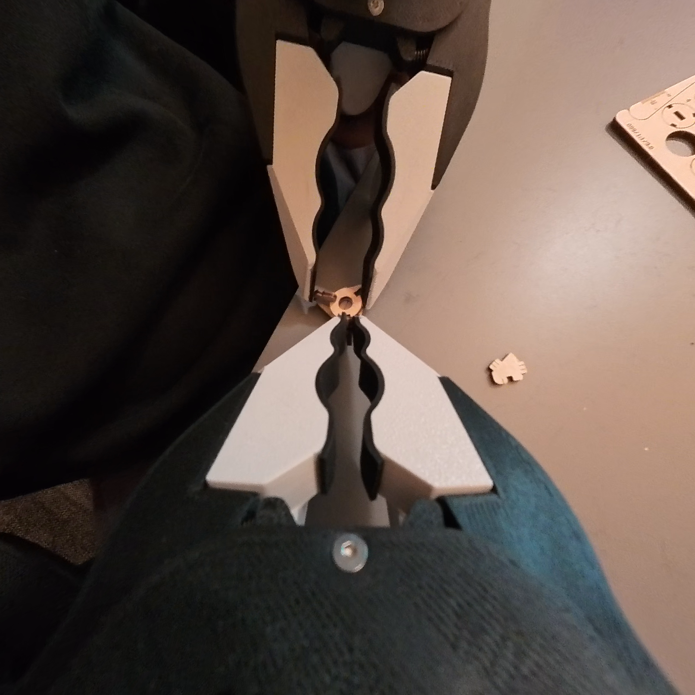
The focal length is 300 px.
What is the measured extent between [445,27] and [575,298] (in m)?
0.134

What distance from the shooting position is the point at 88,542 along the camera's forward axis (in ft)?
2.686

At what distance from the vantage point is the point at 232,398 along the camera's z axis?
0.283 feet

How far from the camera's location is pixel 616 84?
183 mm

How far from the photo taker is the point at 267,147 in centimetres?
12.1

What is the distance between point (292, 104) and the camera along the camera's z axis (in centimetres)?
11.6

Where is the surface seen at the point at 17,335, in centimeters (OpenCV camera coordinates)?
(-13.7, -0.5, 12.7)

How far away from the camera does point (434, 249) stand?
0.174 m

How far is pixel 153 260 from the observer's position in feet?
0.492

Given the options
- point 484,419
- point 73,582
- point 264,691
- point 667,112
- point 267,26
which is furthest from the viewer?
point 73,582

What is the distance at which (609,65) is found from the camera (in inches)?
7.37

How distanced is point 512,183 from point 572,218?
39 mm

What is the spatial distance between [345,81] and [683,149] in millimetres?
195

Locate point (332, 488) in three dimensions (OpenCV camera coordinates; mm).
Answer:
(-7, 70, 150)

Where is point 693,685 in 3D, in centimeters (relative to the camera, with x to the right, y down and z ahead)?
(13.3, 12.9, 11.5)

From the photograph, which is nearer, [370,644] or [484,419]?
[370,644]

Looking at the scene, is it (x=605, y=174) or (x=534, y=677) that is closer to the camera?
(x=534, y=677)

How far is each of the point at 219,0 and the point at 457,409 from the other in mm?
272

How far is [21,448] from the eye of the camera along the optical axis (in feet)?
0.482

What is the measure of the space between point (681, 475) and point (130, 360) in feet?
0.886

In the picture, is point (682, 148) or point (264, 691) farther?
point (682, 148)

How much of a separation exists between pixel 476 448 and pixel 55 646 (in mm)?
80

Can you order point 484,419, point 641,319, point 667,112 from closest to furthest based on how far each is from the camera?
point 484,419, point 641,319, point 667,112
